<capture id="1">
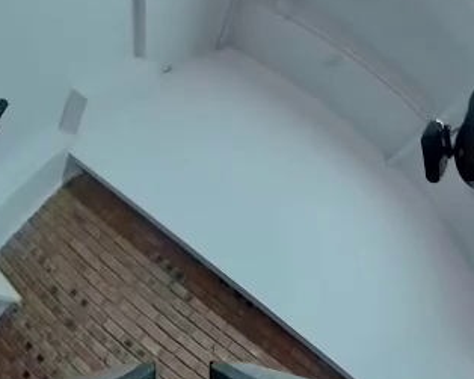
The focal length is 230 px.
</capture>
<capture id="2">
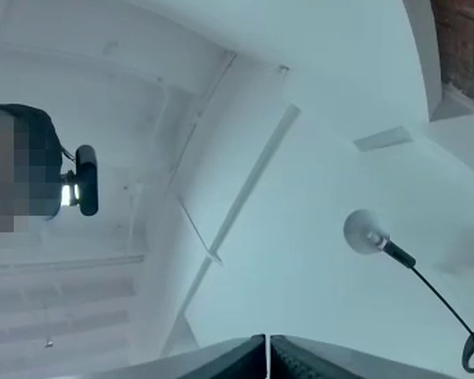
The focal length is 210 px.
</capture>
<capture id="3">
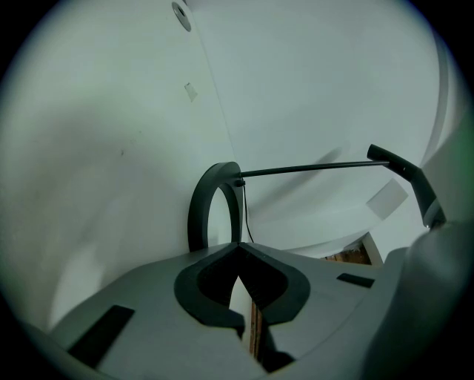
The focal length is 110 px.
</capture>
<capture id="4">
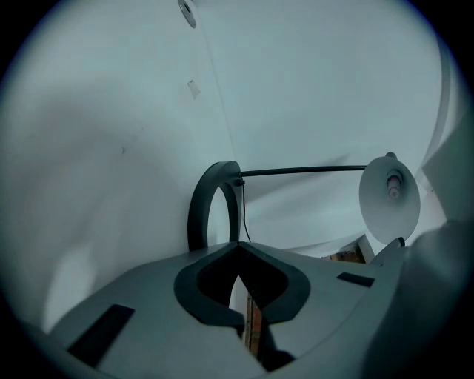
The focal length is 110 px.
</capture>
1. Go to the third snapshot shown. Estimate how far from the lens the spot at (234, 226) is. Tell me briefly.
Around 20.5 cm.
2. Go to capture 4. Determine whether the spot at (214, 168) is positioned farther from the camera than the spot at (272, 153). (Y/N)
N
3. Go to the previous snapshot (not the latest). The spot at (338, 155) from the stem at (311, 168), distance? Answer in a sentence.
I get 22.2 cm.
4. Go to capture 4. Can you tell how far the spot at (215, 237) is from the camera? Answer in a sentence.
The camera is 14.8 cm from the spot at (215, 237).
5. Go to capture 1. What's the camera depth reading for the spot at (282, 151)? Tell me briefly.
137.7 cm or so.
